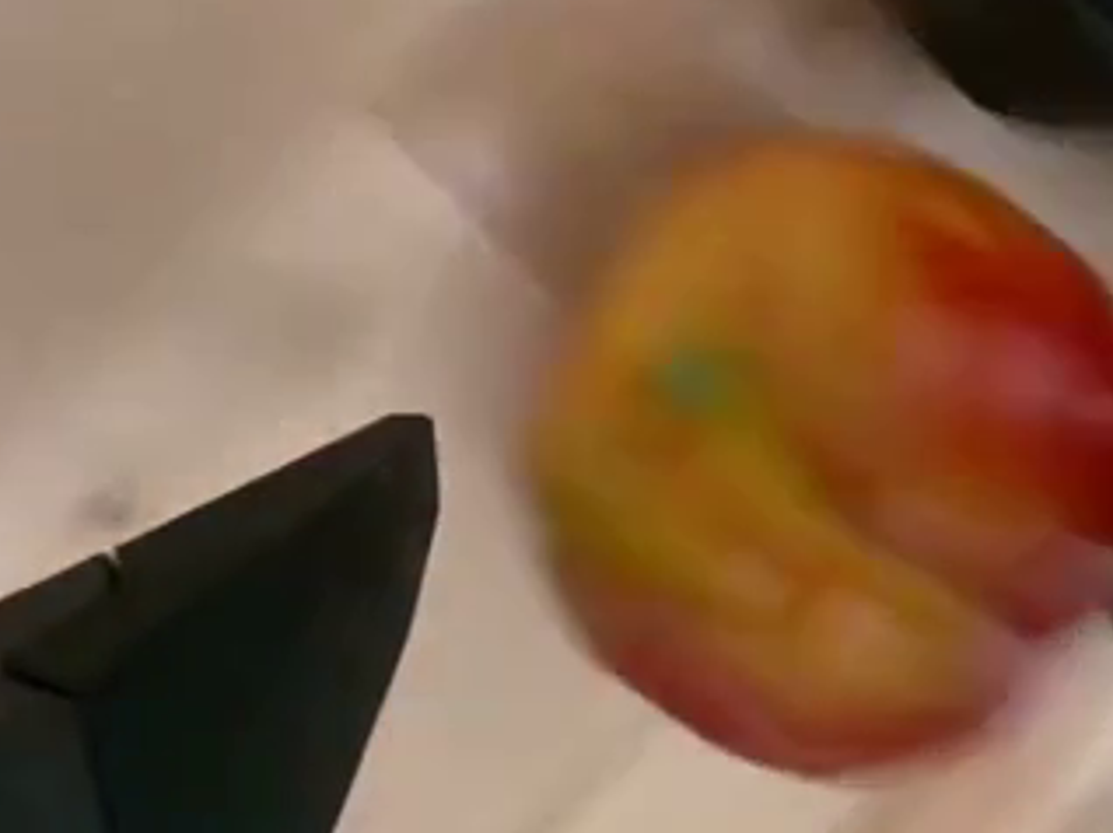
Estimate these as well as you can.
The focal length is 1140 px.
(1) Is the red-and-yellow fruit near (x=831, y=460) small enough across to fit a 2 cm opening? Answer yes or no.
Solution: no
(2) Distance of the red-and-yellow fruit near (x=831, y=460) from the lens? No need to be exact. Tell me briefly.
Solution: Roughly 10 cm.
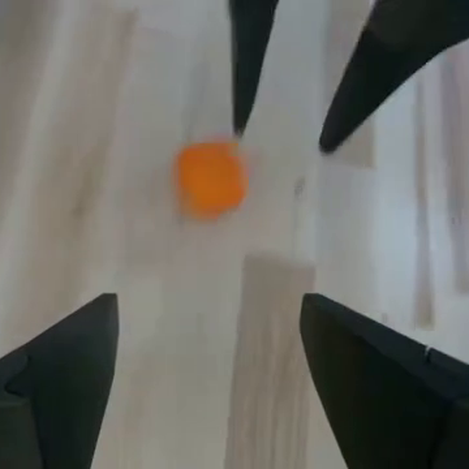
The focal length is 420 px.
(3) Is the fruit near (x=210, y=176) small enough across to fit a 2 cm opening? Answer yes or no.
Solution: no
(4) Distance of the fruit near (x=210, y=176) from the lens? No need to be exact. Tell me briefly.
Solution: Roughly 23 cm.
